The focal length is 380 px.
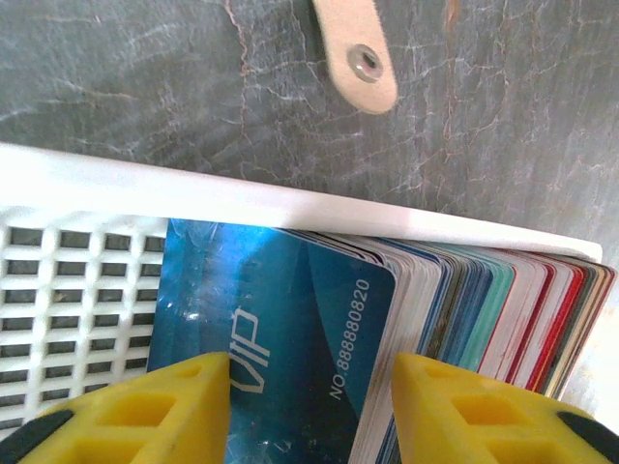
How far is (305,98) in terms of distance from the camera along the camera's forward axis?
0.376ft

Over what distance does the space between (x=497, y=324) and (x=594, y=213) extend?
0.708 ft

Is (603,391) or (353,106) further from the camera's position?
(603,391)

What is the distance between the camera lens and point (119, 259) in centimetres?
9.8

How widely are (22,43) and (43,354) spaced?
0.07 meters

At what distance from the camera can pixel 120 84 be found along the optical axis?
87mm

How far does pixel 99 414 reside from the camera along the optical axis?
0.209 ft

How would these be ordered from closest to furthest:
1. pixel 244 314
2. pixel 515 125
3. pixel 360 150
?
pixel 244 314, pixel 360 150, pixel 515 125

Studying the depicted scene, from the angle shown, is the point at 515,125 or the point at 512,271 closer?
the point at 512,271

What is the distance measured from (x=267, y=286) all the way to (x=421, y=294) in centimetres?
3.7

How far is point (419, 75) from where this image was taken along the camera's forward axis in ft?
0.45

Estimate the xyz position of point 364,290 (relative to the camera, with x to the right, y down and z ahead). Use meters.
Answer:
(0.010, 0.012, 0.077)

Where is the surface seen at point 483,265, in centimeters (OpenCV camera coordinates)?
(4.7, 1.0, 10.5)

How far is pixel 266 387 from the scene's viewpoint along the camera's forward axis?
0.09m

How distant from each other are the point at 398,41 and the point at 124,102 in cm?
8.9

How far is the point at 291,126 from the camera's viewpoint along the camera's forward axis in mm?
115

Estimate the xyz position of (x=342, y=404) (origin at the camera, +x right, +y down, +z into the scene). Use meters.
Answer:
(0.007, 0.039, 0.083)

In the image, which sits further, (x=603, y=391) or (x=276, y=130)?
(x=603, y=391)

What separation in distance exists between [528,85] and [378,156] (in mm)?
95

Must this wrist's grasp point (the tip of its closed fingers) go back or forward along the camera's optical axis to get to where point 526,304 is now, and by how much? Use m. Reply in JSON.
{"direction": "forward", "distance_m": 0.035}

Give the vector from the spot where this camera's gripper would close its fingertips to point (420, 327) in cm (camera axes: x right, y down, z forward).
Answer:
(2.7, -1.0, 0.2)

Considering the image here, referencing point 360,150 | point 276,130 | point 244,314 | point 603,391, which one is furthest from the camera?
point 603,391

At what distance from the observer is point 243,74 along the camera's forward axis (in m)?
0.10

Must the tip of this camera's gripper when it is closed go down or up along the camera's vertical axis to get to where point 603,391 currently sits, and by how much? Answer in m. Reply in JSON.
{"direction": "down", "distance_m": 0.180}

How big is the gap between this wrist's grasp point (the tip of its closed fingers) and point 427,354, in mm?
32

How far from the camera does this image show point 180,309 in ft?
0.32

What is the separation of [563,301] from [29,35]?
0.18 meters
